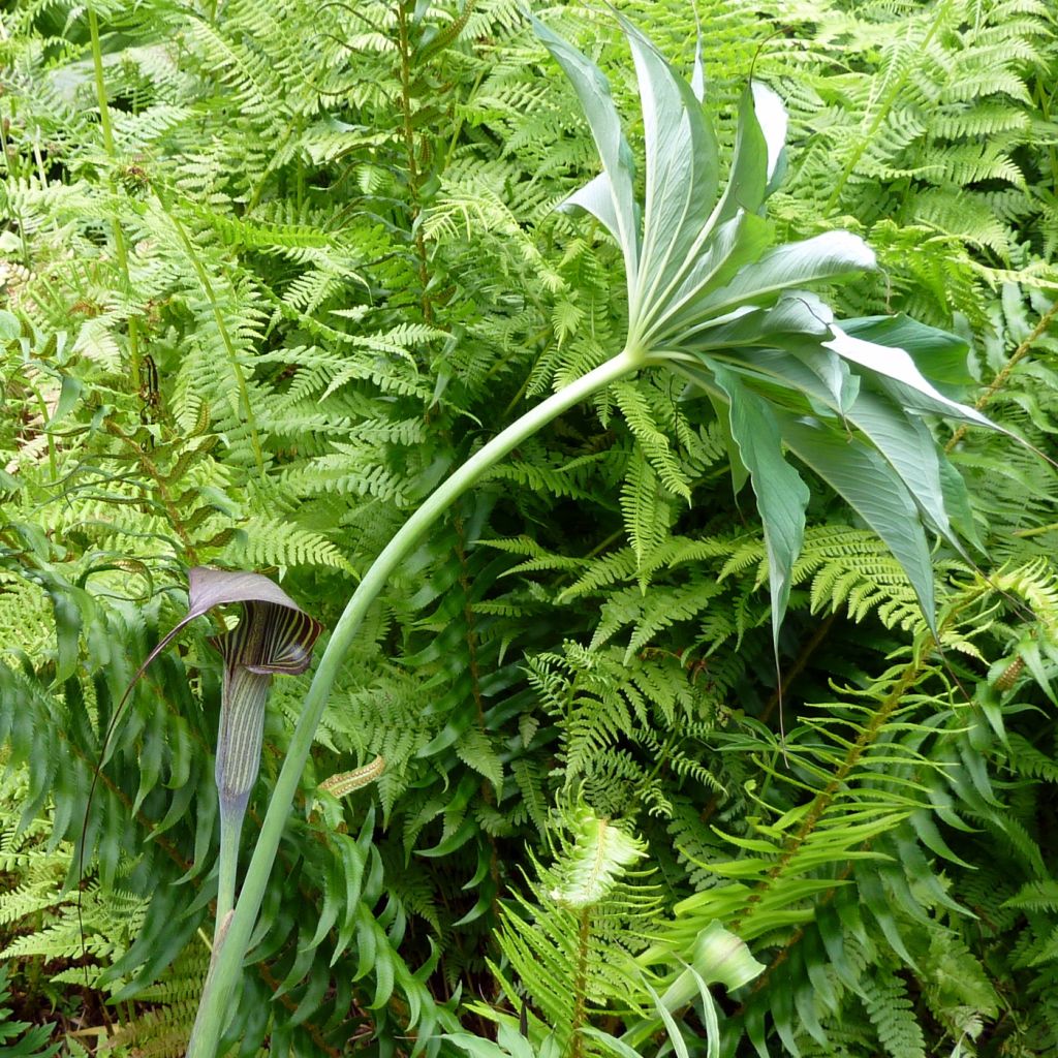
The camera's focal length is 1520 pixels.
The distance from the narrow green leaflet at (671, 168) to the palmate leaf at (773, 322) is 10.5 centimetres.
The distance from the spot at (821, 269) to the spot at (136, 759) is 47.1 centimetres.
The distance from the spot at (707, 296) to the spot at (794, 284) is 4.5 centimetres.
